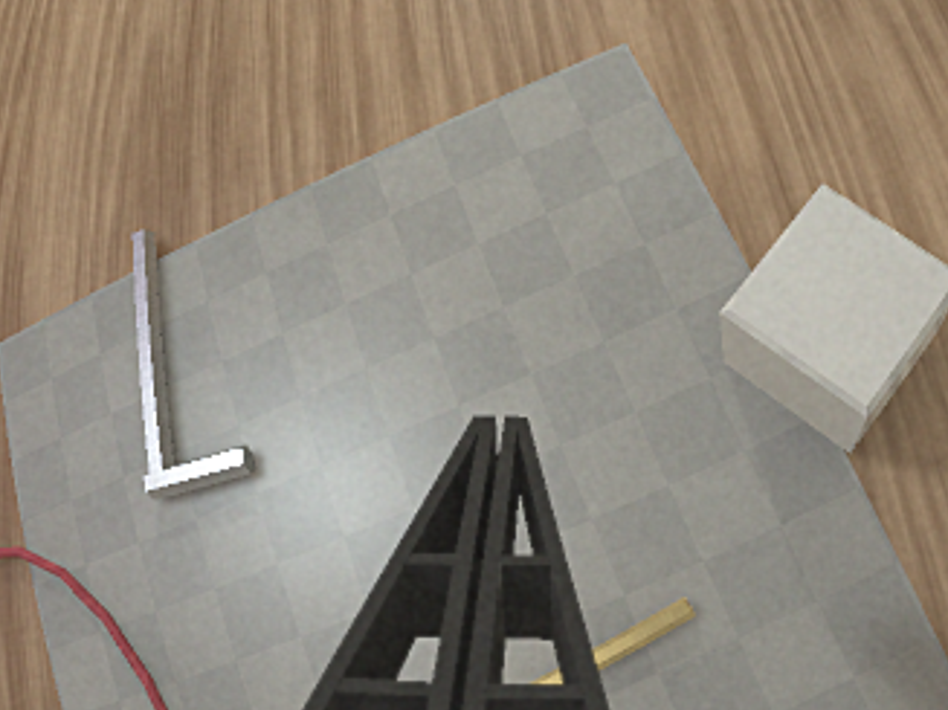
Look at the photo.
In the wrist camera view, aligning the jaws with the spot at <740, 169> takes a move of 51 mm to the right and 3 mm up.
Only counting the approach direction, the block near <836, 317> is forward of the fingertip plane by 67 mm.
Moving straight along its axis, the tool tip reaches the level of the hex key near <158, 395> after 109 mm.
To grasp the hex key near <158, 395>, the jaws have to slide left.
